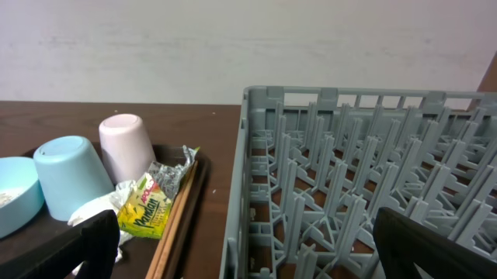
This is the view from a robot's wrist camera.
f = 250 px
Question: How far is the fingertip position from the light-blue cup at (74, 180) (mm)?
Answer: About 269 mm.

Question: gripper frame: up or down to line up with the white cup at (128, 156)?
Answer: For pointing at the white cup at (128, 156), the required vertical shift in gripper coordinates is down.

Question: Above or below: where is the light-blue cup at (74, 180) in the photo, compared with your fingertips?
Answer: In the photo, the light-blue cup at (74, 180) is above the fingertips.

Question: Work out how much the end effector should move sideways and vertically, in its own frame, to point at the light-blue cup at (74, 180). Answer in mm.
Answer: The gripper should go 194 mm left and 90 mm down.

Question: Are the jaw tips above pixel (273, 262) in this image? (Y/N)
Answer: Y.

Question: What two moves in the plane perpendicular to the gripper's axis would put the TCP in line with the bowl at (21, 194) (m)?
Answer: The in-plane displacement from the gripper axis to the bowl at (21, 194) amounts to 0.248 m left and 0.098 m down.

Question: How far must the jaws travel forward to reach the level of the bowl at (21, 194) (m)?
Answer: 0.150 m forward.

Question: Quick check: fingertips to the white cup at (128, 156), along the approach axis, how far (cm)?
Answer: 22.3 cm.

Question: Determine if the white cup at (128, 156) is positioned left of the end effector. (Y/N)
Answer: Y

